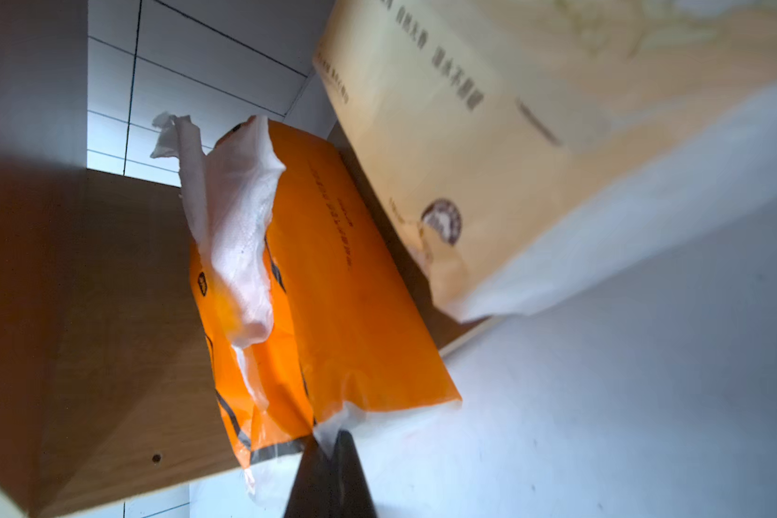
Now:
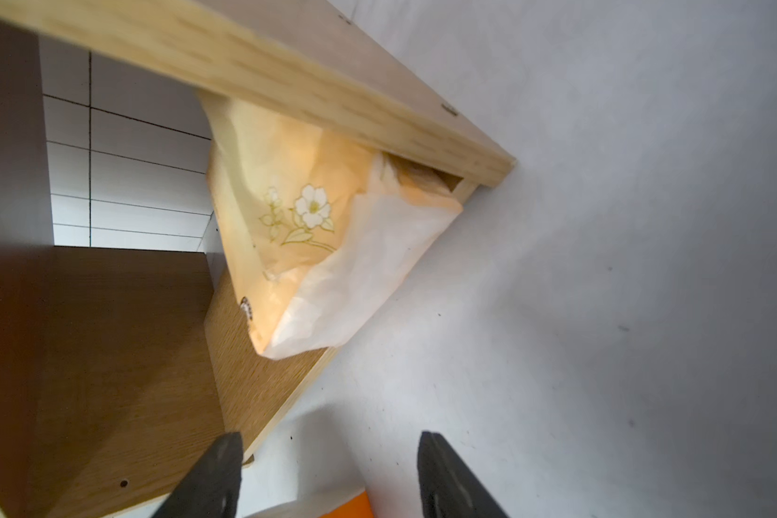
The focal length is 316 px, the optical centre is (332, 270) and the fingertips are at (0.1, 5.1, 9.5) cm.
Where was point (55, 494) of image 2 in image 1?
[74, 462]
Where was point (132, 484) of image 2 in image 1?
[166, 460]
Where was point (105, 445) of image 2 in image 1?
[136, 408]
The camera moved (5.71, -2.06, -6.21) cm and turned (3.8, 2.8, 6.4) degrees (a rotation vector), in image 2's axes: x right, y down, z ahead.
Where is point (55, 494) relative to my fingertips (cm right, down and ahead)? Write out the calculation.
In image 1: (74, 462)
Lens distortion: small, but non-square pixels can throw off triangulation
Depth ≈ 22.7 cm
Right of the camera ≈ -20.0 cm
Down from the camera ≈ 15.1 cm
From the fingertips = (right, down, depth) - fingertips = (-20.0, 15.1, 22.7) - (0.1, 5.1, 9.5) = (-20.1, 10.0, 13.2) cm
Would the fingertips close on that exact spot? no
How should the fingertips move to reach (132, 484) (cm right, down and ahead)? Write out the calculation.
In image 1: (166, 460)
Lens distortion: small
Corrected for the turn = (166, 460) rotated by (-3.8, -2.8, -6.4) degrees = (163, 515)
Parallax in x = 163 - 132 = 31 px
Pixels from centre = 163 - 332 = -169 px
Depth = (focal length * move right - pixels from centre * move ahead) / parallax = (316 * 5.71 - (-169) * (-6.21)) / 31 = (1804.36 - 1049.49) / 31 = 754.87 / 31 = 24.4 cm
Right of the camera ≈ -15.4 cm
Down from the camera ≈ 15.4 cm
From the fingertips = (right, down, depth) - fingertips = (-15.4, 15.4, 24.4) - (0.1, 5.1, 9.5) = (-15.5, 10.3, 14.9) cm
Would the fingertips close on that exact spot? no
